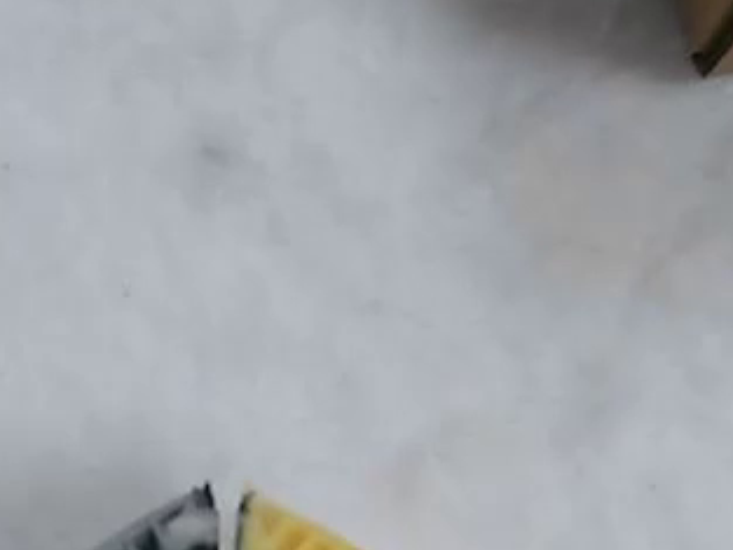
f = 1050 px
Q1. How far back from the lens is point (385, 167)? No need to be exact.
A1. 0.17 m

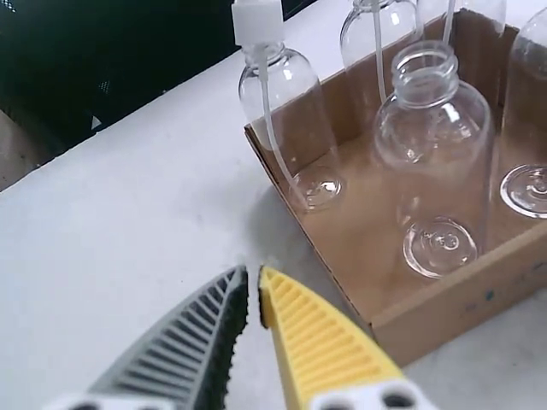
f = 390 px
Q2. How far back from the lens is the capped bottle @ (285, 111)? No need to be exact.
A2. 0.21 m

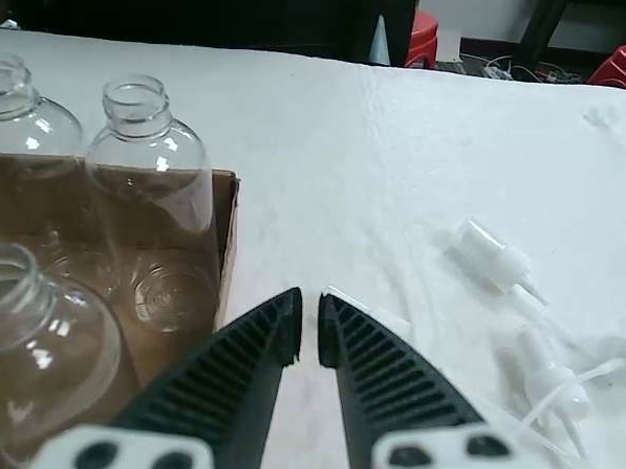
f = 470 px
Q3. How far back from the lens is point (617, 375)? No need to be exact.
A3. 0.21 m

